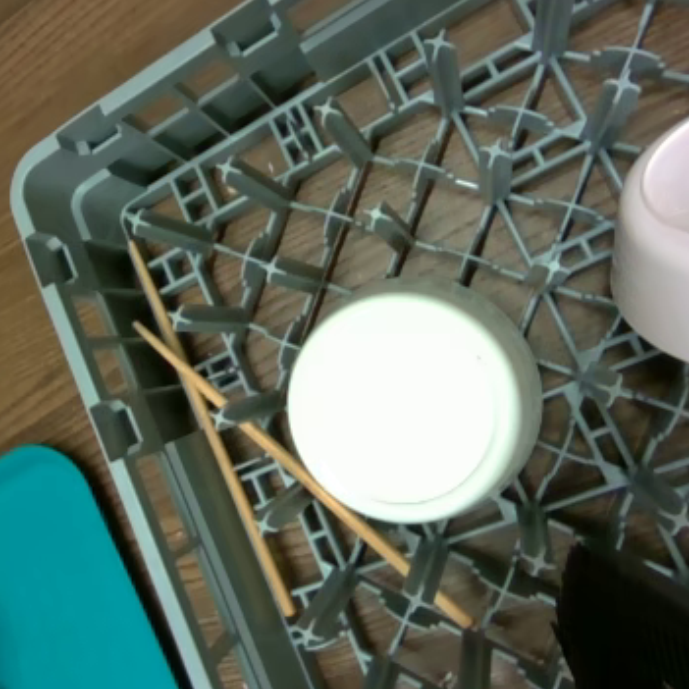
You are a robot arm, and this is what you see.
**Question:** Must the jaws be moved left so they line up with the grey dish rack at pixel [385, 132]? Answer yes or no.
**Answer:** No

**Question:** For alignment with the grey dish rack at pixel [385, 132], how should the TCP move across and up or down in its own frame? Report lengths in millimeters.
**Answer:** Shift 71 millimeters to the right and 28 millimeters up.

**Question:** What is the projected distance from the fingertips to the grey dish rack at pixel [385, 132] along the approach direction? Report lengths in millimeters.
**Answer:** It's 303 millimeters.

